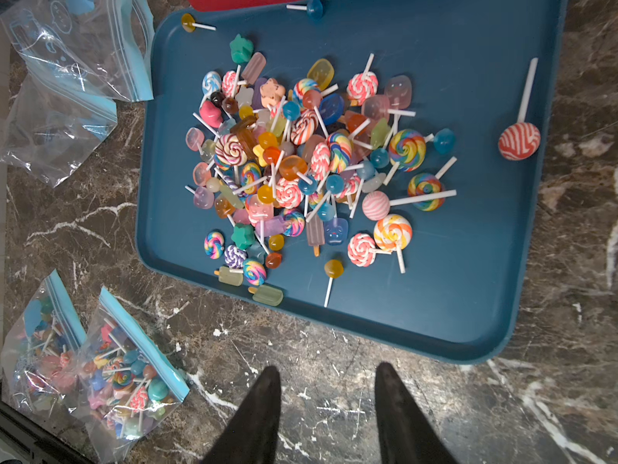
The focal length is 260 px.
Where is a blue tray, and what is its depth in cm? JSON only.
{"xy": [442, 310], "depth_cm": 19.2}
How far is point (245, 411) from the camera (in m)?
0.07
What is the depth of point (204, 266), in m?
0.28
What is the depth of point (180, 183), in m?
0.29
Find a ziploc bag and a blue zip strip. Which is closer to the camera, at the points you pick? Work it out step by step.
Ziploc bag: at (46, 335), depth: about 36.7 cm
Blue zip strip: at (175, 382), depth: about 29.0 cm
Depths: 29.0 < 36.7
Closer to the camera: blue zip strip
